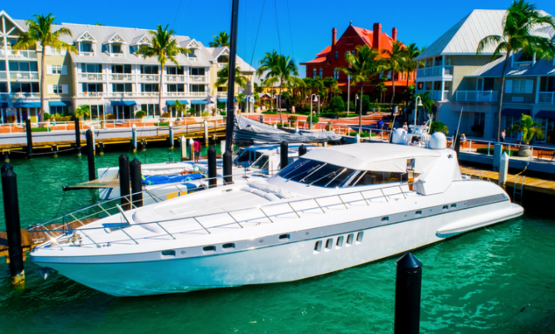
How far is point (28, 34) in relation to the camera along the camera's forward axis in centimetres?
3847

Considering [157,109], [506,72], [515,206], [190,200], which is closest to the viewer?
[190,200]

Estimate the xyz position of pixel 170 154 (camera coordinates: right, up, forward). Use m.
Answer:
(-7.86, 0.89, 33.12)

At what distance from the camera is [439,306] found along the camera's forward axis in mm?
10312

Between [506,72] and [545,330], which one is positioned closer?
[545,330]

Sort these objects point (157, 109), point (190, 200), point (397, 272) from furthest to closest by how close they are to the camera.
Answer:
point (157, 109)
point (190, 200)
point (397, 272)

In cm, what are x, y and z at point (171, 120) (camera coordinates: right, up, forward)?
(-1008, 442, 4269)

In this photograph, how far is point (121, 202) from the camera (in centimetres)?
1559

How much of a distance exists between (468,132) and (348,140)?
36.6ft

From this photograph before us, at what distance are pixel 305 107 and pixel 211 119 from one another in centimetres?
1961

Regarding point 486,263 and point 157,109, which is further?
point 157,109

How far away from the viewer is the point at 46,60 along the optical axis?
4556 cm

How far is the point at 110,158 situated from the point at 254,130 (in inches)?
572

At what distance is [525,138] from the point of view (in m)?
22.3

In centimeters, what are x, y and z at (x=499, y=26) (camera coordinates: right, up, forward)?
(1760, 1112, 3566)

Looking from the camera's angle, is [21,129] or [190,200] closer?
[190,200]

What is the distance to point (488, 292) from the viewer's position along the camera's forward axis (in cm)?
1098

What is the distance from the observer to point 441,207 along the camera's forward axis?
12.8 meters

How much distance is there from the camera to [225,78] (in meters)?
52.2

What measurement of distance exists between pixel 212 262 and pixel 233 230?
816mm

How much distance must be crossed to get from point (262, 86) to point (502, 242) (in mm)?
56555

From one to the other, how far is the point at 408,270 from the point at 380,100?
192ft

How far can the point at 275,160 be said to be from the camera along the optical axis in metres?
18.3
